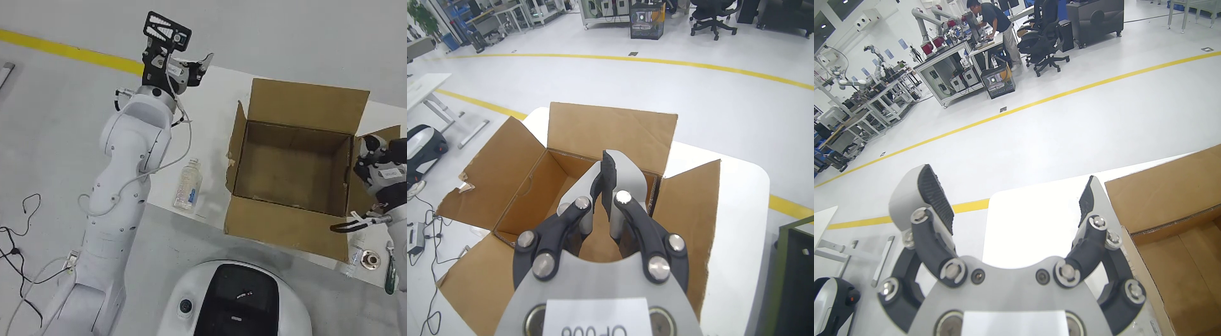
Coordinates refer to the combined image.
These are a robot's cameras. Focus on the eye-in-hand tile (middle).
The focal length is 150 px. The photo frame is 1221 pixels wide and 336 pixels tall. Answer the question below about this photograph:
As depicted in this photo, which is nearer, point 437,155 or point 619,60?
point 437,155

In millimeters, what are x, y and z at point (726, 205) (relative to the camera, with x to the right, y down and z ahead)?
(328, 117, 390)

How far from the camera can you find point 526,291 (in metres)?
0.052

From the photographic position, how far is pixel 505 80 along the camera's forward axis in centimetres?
247.2

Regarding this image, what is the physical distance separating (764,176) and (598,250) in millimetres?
517

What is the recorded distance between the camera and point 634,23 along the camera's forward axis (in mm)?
2264

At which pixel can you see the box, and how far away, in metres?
(611,127), 0.333 metres

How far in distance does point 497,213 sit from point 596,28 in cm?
385.5

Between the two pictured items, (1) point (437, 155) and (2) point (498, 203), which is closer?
(2) point (498, 203)

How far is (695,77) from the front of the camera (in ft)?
5.403

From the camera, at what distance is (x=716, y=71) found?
1645 mm

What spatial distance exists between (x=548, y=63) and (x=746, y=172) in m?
2.980

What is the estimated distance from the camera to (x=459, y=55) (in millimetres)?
4041

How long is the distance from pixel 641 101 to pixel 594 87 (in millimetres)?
655

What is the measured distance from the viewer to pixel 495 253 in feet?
0.909

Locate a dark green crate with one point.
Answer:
[797, 254]

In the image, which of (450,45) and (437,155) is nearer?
(437,155)

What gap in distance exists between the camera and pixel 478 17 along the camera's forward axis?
3.574 metres

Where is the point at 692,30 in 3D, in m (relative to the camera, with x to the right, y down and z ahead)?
(1.343, -2.007, 2.146)
